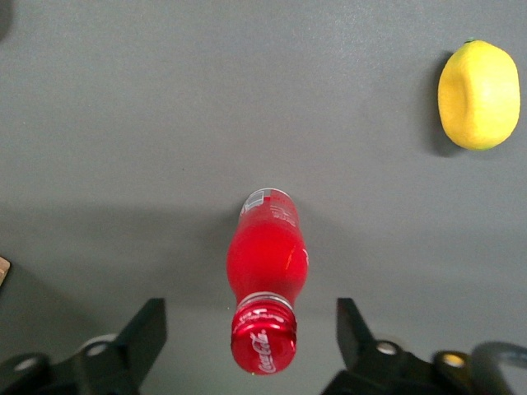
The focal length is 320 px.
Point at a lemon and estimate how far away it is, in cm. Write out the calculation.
Location: (479, 95)
Edge pixels: (479, 40), (479, 150)
Span in pixels = 150 - 40 = 110 px
Actual span: about 8.4 cm
Depth = focal length * actual span / span in pixels = 320 * 8.4 / 110 = 24.4 cm
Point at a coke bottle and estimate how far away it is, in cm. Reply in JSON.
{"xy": [266, 276], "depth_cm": 16.3}
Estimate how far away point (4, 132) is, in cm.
28.3
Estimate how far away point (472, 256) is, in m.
0.314
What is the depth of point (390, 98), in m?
0.279
